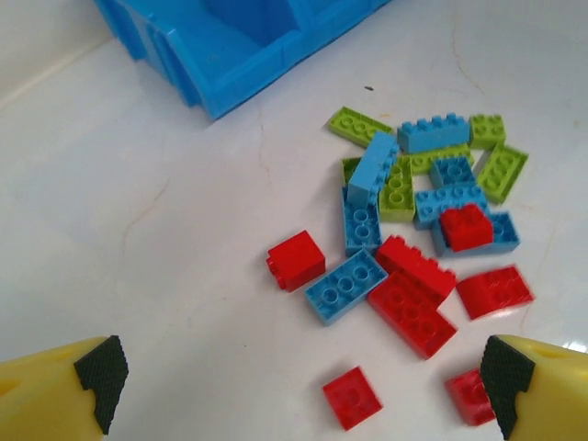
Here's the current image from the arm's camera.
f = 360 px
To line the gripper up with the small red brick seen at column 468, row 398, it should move 4.6 inches to the right and 5.7 inches down.
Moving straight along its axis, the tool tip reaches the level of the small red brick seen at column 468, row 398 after 4.0 inches.
